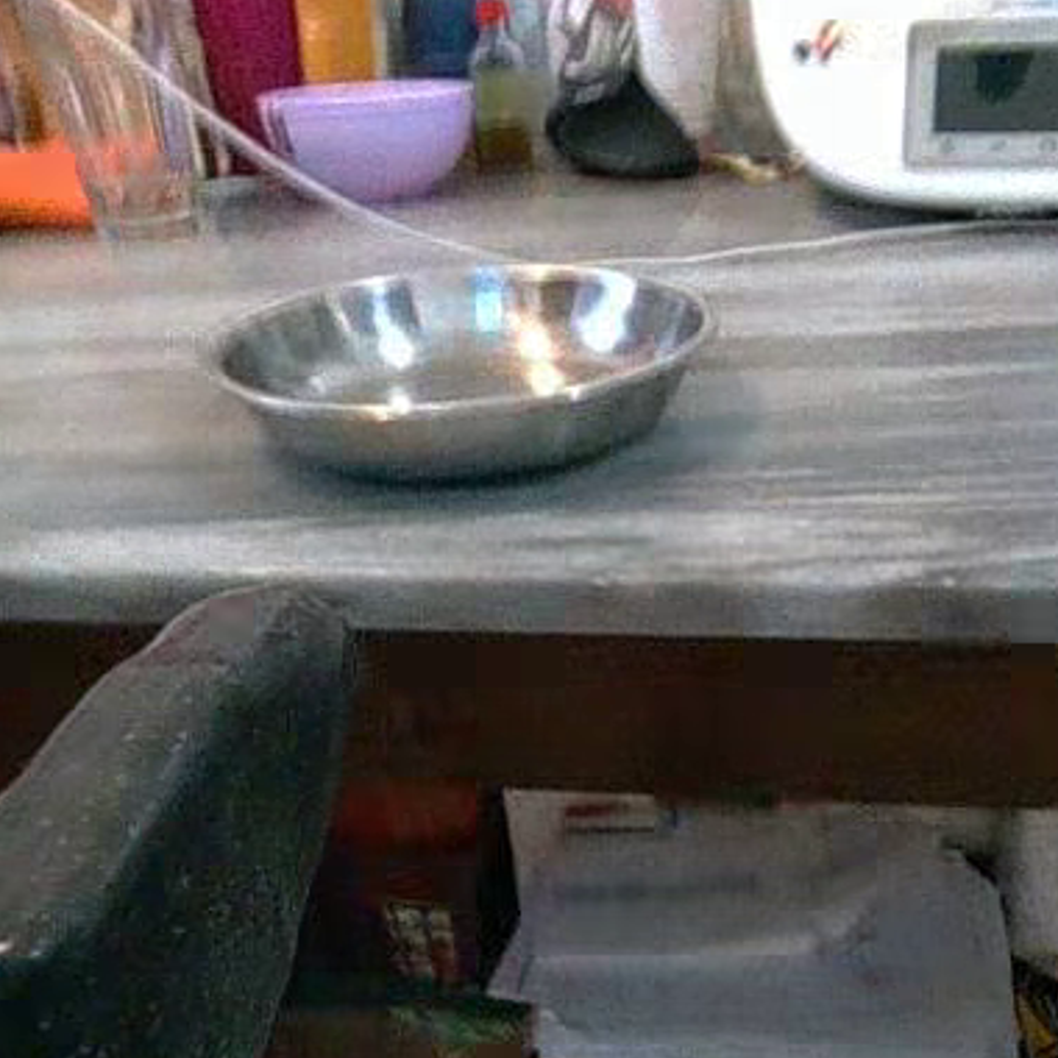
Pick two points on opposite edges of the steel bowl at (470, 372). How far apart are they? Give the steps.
Actual span: about 12.8 cm
Edge pixels: (236, 396), (701, 349)
Span in pixels = sqrt((701 - 236)^2 + (396 - 349)^2) = 467 px
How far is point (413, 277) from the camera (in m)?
0.40
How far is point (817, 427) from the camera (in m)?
0.35
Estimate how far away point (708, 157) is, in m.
0.80
